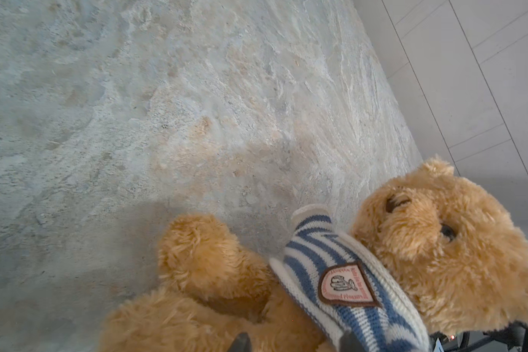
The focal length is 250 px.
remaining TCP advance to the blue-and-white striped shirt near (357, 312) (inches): 2
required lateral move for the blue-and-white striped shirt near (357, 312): right
